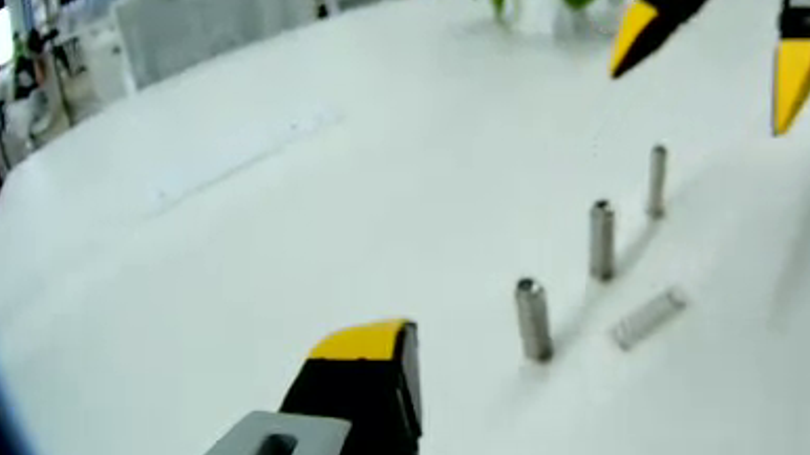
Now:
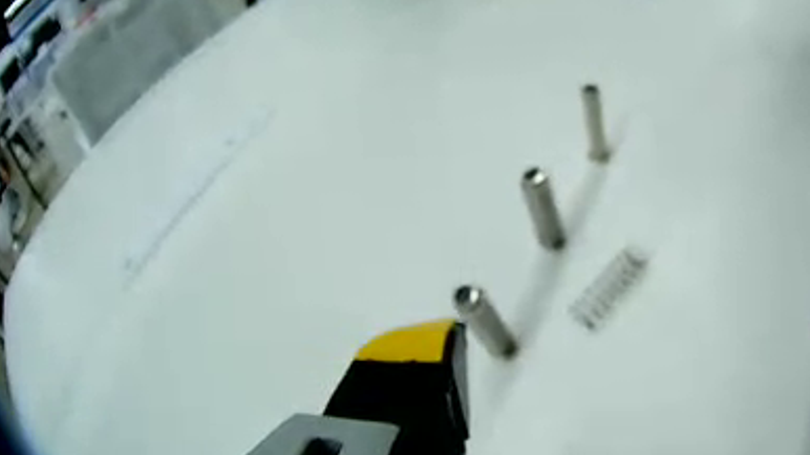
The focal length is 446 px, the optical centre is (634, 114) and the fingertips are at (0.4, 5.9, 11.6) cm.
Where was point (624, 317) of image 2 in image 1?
[659, 347]
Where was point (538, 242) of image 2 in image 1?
[589, 270]
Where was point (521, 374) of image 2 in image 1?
[554, 378]
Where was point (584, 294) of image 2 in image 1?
[624, 321]
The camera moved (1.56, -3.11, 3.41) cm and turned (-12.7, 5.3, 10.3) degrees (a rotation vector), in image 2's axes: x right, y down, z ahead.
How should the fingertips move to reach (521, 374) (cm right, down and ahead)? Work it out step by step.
In image 1: (554, 378)
Lens distortion: significant, but it mostly cancels in the depth
Without the rotation = (554, 378) rotated by (12.7, -5.3, -10.3) degrees = (557, 274)
Disparity in y = 274 − 374 = -100 px
Pixels from centre = 274 − 114 = 160 px
Depth = (focal length × move down − pixels from centre × move ahead) / disparity = (446 × (-3.11) − 160 × 3.41) / (-100) = (-1387.06 − 545.6) / (-100) = -1932.66 / (-100) = 19.3 cm
Right of the camera ≈ -5.7 cm
Down from the camera ≈ 13.1 cm
Offset = (right, down, depth) − fingertips = (-5.7, 13.1, 19.3) − (0.4, 5.9, 11.6) = (-6.1, 7.2, 7.7) cm
If I closed now, would that point be between the fingertips? no
